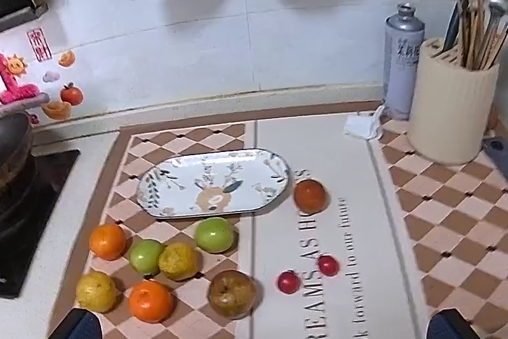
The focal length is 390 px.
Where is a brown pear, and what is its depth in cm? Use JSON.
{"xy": [230, 292], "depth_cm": 50.8}
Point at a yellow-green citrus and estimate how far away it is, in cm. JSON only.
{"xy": [178, 261], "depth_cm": 56.5}
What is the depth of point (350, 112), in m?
0.846
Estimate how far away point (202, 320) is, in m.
0.543
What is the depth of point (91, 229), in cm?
69.2
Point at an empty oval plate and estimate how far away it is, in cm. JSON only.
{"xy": [216, 181], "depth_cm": 72.8}
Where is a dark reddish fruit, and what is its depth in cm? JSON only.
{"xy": [308, 196], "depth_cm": 63.2}
